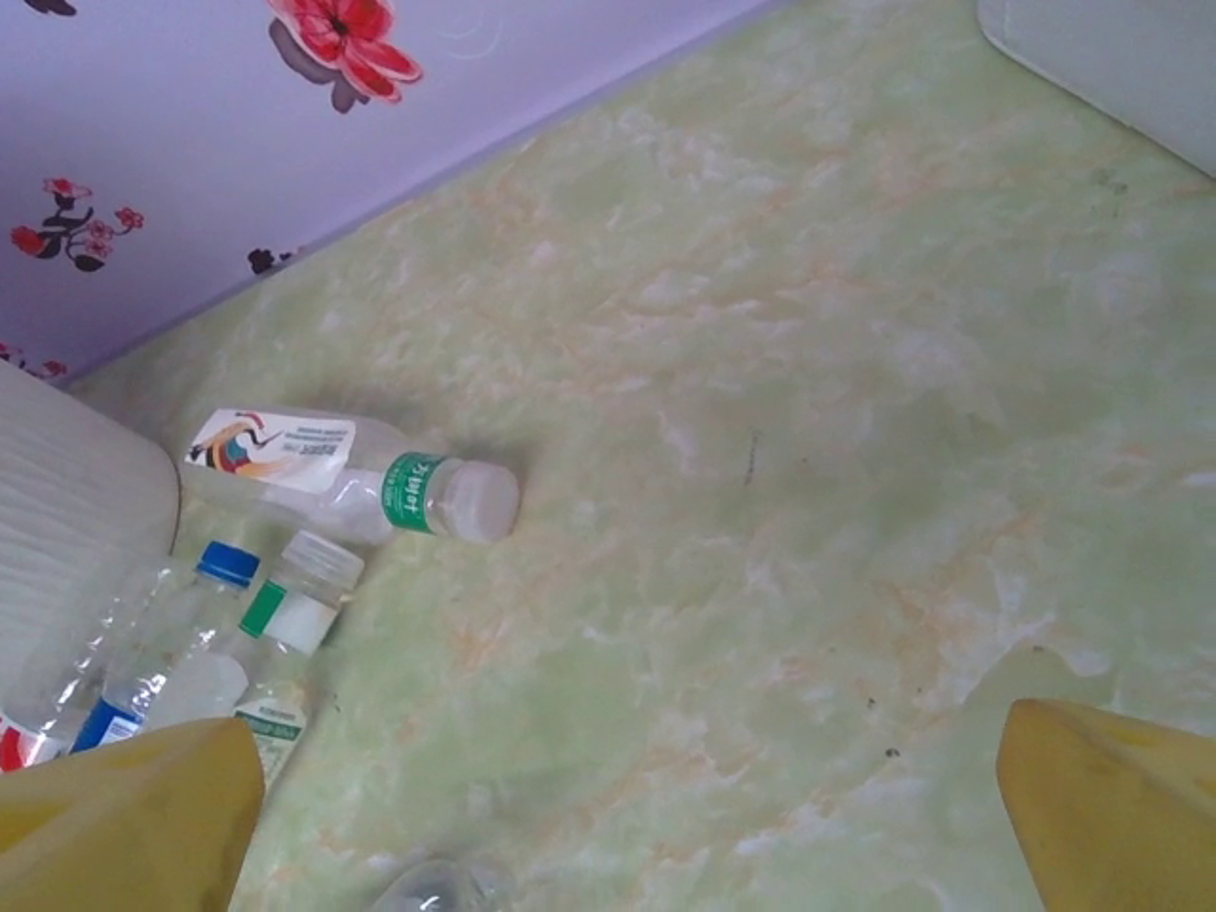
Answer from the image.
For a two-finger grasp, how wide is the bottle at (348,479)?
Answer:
0.07 m or so.
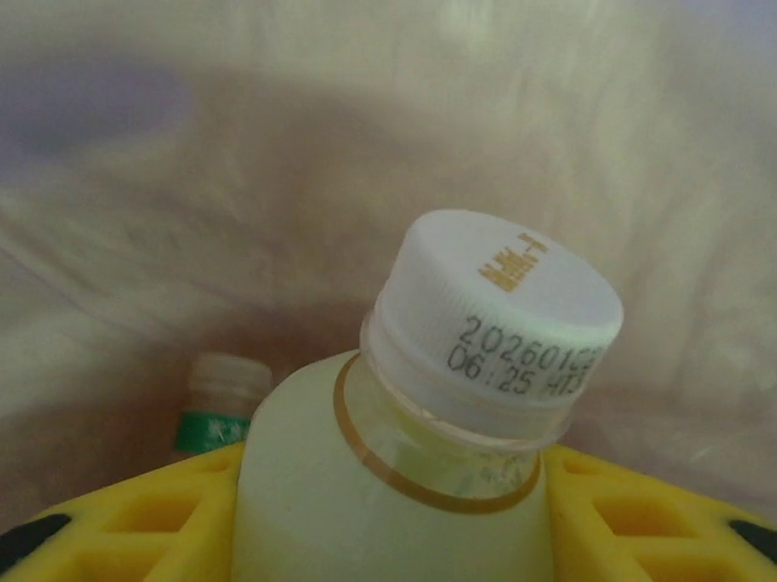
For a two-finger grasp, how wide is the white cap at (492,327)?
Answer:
0.03 m or so.
